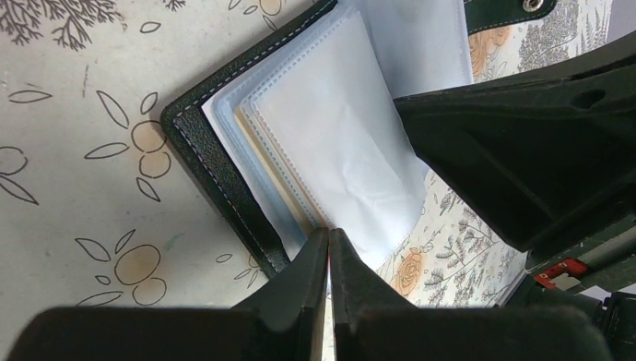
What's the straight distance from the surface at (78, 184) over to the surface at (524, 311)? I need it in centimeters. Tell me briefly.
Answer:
About 10.3 centimetres apart.
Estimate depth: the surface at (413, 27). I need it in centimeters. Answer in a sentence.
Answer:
That's 17.0 centimetres.
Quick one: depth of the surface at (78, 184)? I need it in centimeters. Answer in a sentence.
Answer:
It's 10.0 centimetres away.
